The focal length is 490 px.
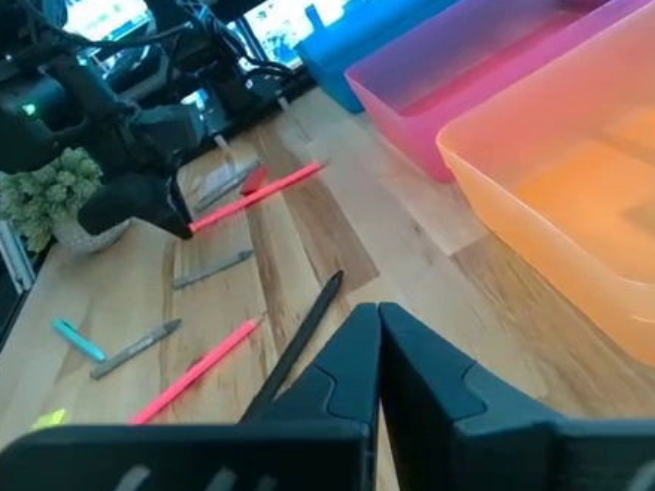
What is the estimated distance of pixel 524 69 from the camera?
35.6cm

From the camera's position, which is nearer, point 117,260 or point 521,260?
point 521,260

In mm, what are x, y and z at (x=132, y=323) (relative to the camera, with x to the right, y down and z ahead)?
(-181, 72, 453)

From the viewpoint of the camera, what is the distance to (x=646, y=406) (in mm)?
201

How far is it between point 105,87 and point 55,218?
9.71 inches

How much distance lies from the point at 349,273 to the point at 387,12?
1.605 feet

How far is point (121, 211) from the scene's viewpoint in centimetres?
41.9

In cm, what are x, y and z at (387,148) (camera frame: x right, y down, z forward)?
(6.0, -9.7, 48.0)

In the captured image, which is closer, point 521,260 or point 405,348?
point 405,348

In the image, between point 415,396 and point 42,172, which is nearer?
point 415,396

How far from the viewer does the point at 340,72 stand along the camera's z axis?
58.9cm

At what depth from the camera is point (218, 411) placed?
31.7 centimetres

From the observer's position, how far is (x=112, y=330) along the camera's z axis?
46.1 cm

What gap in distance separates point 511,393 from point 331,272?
1.009 feet

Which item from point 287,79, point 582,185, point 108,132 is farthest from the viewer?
point 287,79

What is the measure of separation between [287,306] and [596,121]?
0.261 m

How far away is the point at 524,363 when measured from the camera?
0.242 m

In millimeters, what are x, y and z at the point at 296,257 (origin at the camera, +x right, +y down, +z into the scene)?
(-26, 10, 409)

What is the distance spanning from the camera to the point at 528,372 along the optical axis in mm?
237

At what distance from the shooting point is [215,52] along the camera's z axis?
2.180 feet

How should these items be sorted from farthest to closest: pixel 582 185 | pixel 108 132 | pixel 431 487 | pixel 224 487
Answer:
pixel 108 132
pixel 582 185
pixel 431 487
pixel 224 487

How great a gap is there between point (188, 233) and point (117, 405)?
0.171 m

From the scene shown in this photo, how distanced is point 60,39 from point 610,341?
42.7 centimetres
